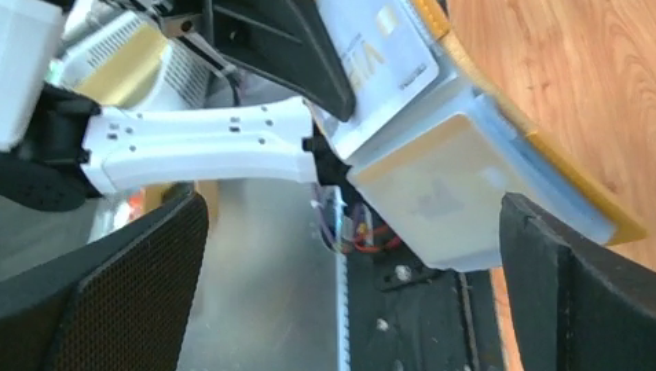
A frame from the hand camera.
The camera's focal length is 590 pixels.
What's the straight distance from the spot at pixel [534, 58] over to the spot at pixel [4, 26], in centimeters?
45.8cm.
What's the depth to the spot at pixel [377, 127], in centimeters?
22.9cm.
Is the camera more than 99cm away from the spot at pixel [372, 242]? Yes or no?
No.
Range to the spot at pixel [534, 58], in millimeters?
577mm.
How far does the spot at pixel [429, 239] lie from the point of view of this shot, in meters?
0.251m.
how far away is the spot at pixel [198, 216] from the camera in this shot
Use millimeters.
144mm.
